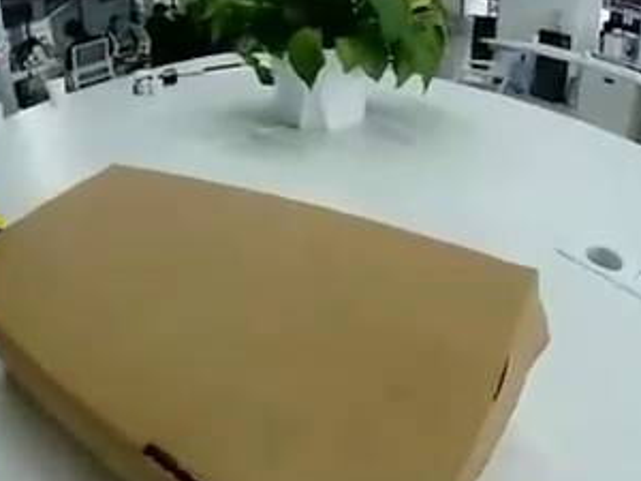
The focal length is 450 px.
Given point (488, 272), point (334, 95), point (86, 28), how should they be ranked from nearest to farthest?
point (488, 272) → point (334, 95) → point (86, 28)

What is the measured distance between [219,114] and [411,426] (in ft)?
2.543

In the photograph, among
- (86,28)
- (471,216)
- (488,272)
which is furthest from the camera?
(86,28)

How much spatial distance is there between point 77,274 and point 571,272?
364 millimetres

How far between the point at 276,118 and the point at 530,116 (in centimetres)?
49.4

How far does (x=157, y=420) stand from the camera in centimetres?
12.1

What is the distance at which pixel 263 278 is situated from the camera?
18.0 cm

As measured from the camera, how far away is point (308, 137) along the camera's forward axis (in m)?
0.640

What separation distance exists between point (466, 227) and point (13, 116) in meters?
1.492

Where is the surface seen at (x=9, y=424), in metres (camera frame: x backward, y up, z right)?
(-0.218, -0.106, -0.199)

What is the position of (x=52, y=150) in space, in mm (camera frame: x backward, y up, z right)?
(-736, 192, -499)

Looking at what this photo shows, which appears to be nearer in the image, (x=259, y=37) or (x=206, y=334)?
(x=206, y=334)

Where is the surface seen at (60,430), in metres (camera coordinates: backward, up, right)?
(-0.217, -0.106, -0.155)

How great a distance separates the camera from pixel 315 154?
57.8 cm

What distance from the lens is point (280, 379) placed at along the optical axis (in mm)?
134

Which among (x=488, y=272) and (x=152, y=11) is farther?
(x=152, y=11)

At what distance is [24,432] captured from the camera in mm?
213

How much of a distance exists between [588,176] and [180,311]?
0.586 meters

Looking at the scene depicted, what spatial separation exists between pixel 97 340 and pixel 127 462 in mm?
49

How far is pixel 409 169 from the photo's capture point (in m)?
0.529

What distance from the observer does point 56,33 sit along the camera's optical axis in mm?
5116

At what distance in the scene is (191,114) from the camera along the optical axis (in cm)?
82.0

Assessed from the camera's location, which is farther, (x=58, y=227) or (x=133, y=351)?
(x=58, y=227)
